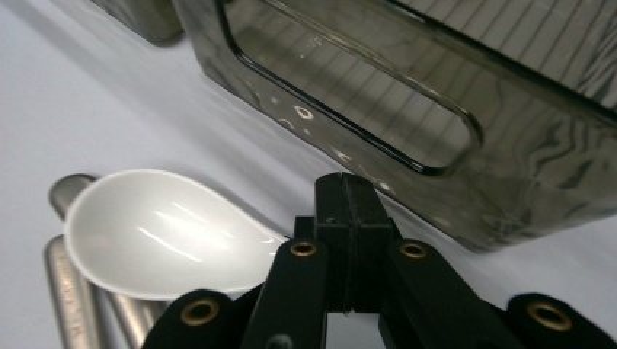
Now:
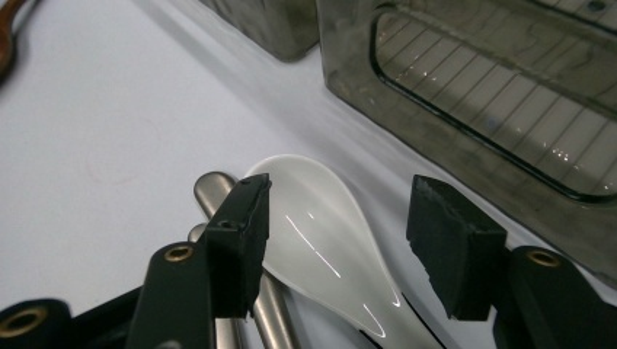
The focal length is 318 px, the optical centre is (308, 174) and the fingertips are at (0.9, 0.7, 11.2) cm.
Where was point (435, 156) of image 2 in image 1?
[316, 140]
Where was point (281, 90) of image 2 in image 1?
[155, 78]
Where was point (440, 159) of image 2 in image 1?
[319, 142]
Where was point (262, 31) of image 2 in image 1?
[126, 12]
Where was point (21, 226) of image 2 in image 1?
out of view
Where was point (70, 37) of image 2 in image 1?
out of view
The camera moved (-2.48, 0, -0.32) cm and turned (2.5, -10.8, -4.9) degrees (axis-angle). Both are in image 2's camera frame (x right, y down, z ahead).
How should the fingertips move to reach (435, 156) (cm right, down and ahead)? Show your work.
Same point in image 1: (316, 140)
Lens distortion: small
With the camera's turn undone = (316, 140) rotated by (-2.5, 10.8, 4.9) degrees = (379, 157)
Parallax in x = 379 - 435 = -56 px
Pixels from centre = 379 - 308 = 71 px
Depth = (focal length × move right - pixels from centre × move ahead) / parallax = (318 × (-2.48) - 71 × (-0.32)) / (-56) = (-788.64 - (-22.72)) / (-56) = -765.92 / (-56) = 13.7 cm
Right of the camera = (x - centre x) × depth / focal length = (435 - 308) × 13.7 / 318 = 5.5 cm
Down from the camera = (y - centre y) × depth / focal length = (156 - 174) × 13.7 / 318 = -0.8 cm
Offset = (right, down, depth) - fingertips = (5.5, -0.8, 13.7) - (0.9, 0.7, 11.2) = (4.6, -1.5, 2.5) cm
Would the fingertips close on that exact spot? no
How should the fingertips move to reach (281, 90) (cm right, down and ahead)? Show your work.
Same point in image 1: (155, 78)
Lens distortion: small
With the camera's turn undone = (155, 78) rotated by (-2.5, 10.8, 4.9) degrees = (232, 89)
Parallax in x = 232 - 281 = -49 px
Pixels from centre = 232 - 308 = -76 px
Depth = (focal length × move right - pixels from centre × move ahead) / parallax = (318 × (-2.48) - (-76) × (-0.32)) / (-49) = (-788.64 - 24.32) / (-49) = -812.96 / (-49) = 16.6 cm
Right of the camera = (x - centre x) × depth / focal length = (281 - 308) × 16.6 / 318 = -1.4 cm
Down from the camera = (y - centre y) × depth / focal length = (90 - 174) × 16.6 / 318 = -4.4 cm
Offset = (right, down, depth) - fingertips = (-1.4, -4.4, 16.6) - (0.9, 0.7, 11.2) = (-2.3, -5.1, 5.4) cm
Would the fingertips close on that exact spot? no
